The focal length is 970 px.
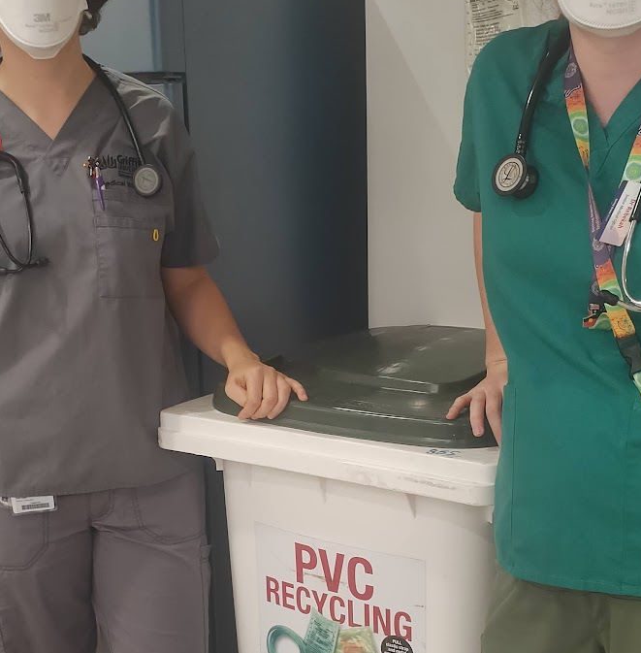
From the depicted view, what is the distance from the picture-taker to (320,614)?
1290 mm

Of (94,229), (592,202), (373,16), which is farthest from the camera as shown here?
(373,16)

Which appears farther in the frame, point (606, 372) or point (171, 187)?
point (171, 187)

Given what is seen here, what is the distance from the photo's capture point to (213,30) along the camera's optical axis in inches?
59.1

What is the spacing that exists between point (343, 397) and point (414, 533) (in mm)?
189

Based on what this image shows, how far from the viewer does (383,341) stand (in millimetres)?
1459

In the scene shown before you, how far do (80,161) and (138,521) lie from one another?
1.57ft

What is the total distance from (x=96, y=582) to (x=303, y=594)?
287mm

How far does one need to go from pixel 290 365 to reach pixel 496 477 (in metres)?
0.41

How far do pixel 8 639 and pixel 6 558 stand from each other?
0.39 ft

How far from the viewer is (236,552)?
4.50 feet

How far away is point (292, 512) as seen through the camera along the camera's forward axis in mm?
1288

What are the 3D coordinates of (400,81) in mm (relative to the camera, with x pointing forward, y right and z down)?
(1597, 132, -409)

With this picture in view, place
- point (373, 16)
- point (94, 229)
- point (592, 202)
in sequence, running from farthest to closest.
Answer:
1. point (373, 16)
2. point (94, 229)
3. point (592, 202)

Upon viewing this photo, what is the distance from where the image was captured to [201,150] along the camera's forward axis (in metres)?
1.51

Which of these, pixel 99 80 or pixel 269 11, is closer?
pixel 99 80

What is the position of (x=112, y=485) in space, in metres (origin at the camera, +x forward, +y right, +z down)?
(1.26, -0.27, 0.21)

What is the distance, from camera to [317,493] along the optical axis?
1256mm

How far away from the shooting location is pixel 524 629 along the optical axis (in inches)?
39.9

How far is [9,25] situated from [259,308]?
2.23ft

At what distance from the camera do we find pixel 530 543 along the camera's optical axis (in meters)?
0.98

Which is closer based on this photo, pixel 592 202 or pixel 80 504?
pixel 592 202

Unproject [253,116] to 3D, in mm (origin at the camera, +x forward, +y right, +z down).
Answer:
(1594, -111, -348)
